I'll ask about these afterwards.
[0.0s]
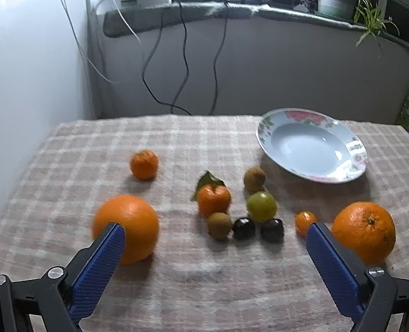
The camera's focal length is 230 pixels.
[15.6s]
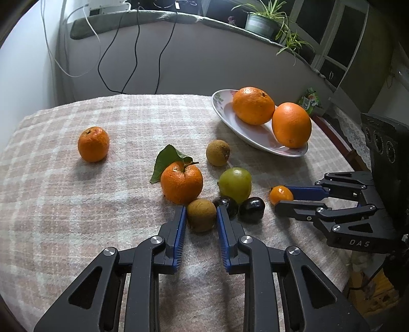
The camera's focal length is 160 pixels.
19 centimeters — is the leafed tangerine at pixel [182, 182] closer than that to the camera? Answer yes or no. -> Yes.
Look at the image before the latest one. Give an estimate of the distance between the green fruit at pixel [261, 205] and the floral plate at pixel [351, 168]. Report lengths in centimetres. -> 15.9
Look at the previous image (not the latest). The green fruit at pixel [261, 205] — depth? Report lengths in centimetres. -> 23.6
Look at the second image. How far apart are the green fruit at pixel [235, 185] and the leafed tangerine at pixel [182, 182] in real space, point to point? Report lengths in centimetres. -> 5.0
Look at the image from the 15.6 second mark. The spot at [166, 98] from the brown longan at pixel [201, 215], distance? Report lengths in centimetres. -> 22.9
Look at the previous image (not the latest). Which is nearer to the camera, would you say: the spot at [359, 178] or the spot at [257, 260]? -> spot at [257, 260]
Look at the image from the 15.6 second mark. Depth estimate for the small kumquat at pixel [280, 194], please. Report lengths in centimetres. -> 15.1
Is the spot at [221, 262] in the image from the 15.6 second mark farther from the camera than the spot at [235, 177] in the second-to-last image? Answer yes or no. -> No.
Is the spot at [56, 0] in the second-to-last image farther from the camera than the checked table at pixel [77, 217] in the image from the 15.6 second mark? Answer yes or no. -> Yes.
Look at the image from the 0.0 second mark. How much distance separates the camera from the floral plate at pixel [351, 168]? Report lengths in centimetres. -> 28.0
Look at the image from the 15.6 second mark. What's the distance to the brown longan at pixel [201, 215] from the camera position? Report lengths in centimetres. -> 11.7
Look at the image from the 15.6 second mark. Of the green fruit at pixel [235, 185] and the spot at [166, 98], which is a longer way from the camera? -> spot at [166, 98]
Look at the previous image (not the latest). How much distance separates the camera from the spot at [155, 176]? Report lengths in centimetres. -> 30.5
